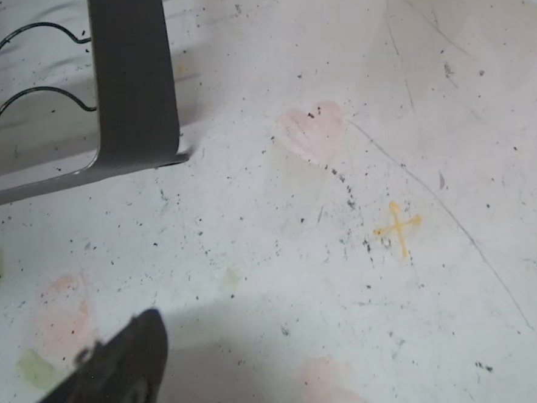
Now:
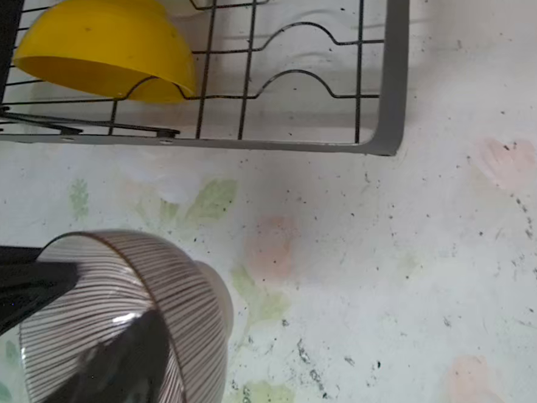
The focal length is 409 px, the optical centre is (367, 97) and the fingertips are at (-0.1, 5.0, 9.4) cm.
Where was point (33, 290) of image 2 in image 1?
out of view
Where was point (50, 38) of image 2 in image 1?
out of view
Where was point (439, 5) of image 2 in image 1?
out of view
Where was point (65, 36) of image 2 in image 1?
out of view
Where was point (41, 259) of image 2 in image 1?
out of view
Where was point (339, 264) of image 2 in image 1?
[152, 308]
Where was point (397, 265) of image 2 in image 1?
[218, 286]
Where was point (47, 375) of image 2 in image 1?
out of view
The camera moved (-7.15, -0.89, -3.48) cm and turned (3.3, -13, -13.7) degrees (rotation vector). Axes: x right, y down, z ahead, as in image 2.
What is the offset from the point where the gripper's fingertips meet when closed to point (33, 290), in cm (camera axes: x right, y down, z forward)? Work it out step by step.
Match in image 1: out of view, so can't triangulate
Depth ≈ 18.8 cm
Right of the camera ≈ -15.4 cm
Down from the camera ≈ 8.2 cm
From the fingertips = (right, down, depth) − fingertips = (-15.4, 8.2, 18.8) − (-0.1, 5.0, 9.4) = (-15.3, 3.2, 9.4) cm
Would closing now pinch that exact spot? no
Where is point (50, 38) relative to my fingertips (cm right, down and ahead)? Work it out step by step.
Match in image 1: out of view, so can't triangulate
Depth ≈ 25.1 cm
Right of the camera = (x − centre x) × depth ÷ focal length = (50 − 367) × 25.1 ÷ 409 = -19.5 cm
Down from the camera = (y − centre y) × depth ÷ focal length = (38 − 97) × 25.1 ÷ 409 = -3.6 cm
From the fingertips = (right, down, depth) − fingertips = (-19.5, -3.6, 25.1) − (-0.1, 5.0, 9.4) = (-19.4, -8.6, 15.7) cm
Would closing now pinch that exact spot? no
